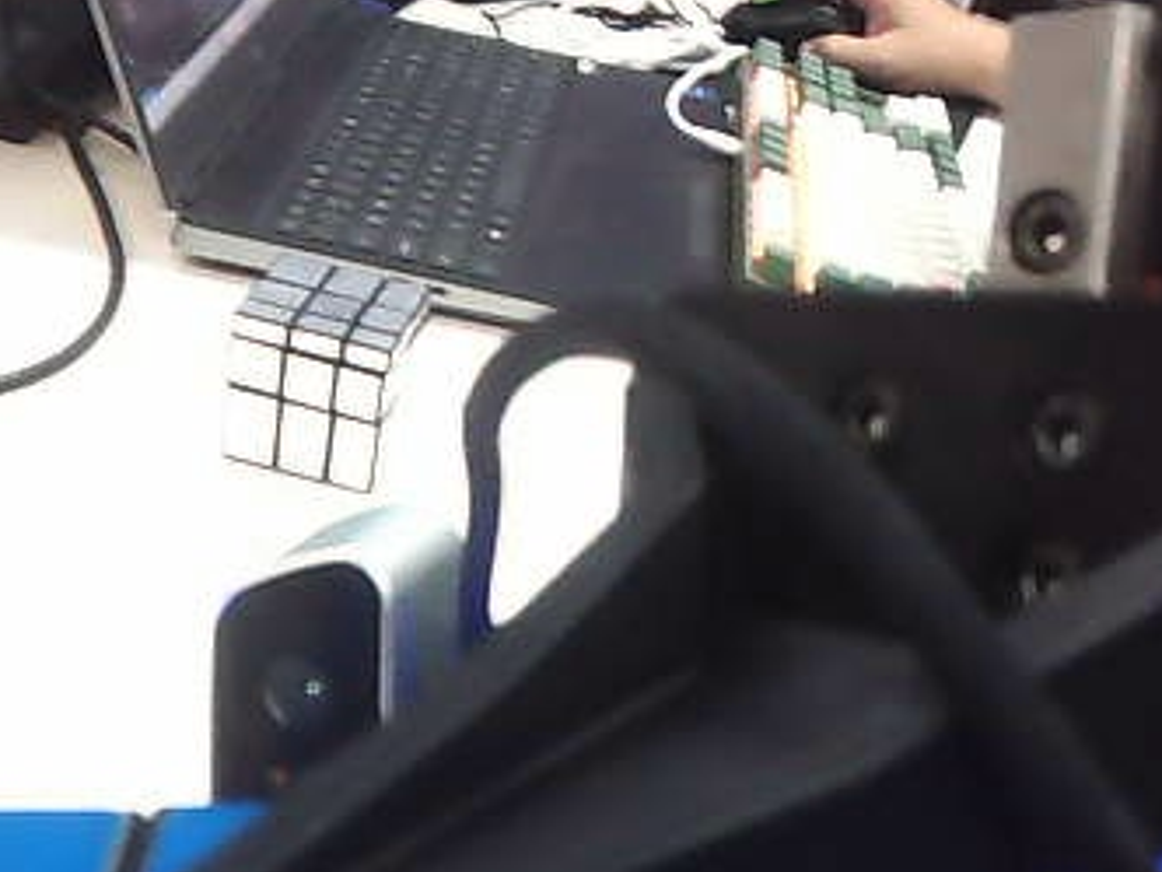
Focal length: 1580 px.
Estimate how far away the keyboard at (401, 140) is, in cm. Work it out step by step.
Actual size ≈ 10.9 cm
Opposite edges: (330, 117), (529, 183)
Size in pixels = √((529 - 330)² + (183 - 117)²) = 210 px
Depth = focal length × actual size / size in pixels = 1580 × 10.9 / 210 = 82.0 cm
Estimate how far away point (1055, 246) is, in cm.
12.5
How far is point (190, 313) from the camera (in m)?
0.659
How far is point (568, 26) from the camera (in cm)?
103.4
